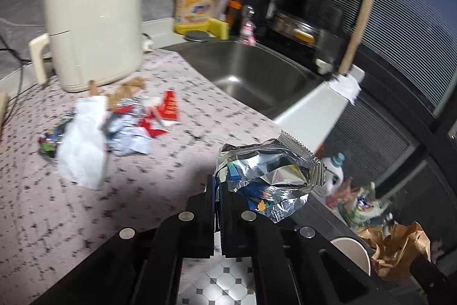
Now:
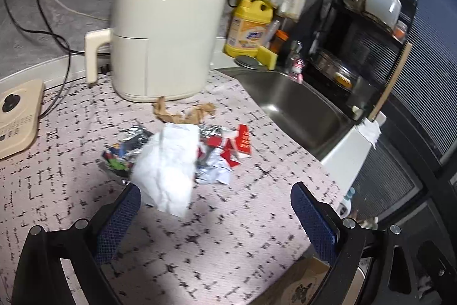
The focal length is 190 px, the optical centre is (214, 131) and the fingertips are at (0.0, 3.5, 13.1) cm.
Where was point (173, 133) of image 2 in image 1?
[84, 108]
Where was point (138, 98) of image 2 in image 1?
[76, 88]
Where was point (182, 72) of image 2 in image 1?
[110, 54]
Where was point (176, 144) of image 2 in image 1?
[87, 117]
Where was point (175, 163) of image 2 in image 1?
[88, 136]
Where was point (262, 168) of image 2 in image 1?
[193, 133]
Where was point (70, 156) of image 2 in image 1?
[22, 150]
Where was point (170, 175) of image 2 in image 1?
[85, 149]
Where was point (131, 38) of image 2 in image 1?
[58, 34]
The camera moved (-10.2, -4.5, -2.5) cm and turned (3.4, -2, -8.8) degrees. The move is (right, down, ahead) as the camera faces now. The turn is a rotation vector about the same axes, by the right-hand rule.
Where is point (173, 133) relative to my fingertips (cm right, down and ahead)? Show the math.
In image 1: (84, 108)
Lens distortion: too large to triangulate
Estimated depth ≈ 23.4 cm
Right of the camera ≈ -5.2 cm
Down from the camera ≈ 0.3 cm
Offset = (right, down, depth) - fingertips = (-5.2, 0.3, 23.4) - (0.0, 3.5, 13.1) = (-5.2, -3.2, 10.3) cm
Is that point where the fingertips would close? no
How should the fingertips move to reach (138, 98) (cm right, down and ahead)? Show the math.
In image 1: (76, 88)
Lens distortion: too large to triangulate
Estimated depth ≈ 33.3 cm
Right of the camera ≈ -14.3 cm
Down from the camera ≈ -6.2 cm
Offset = (right, down, depth) - fingertips = (-14.3, -6.2, 33.3) - (0.0, 3.5, 13.1) = (-14.3, -9.7, 20.2) cm
Is that point where the fingertips would close? no
